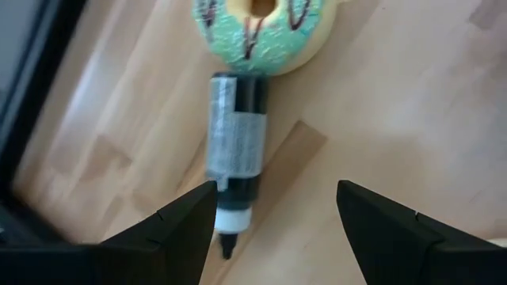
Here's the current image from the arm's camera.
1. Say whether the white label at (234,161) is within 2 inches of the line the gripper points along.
Yep
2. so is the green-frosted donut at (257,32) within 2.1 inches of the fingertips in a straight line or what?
Nope
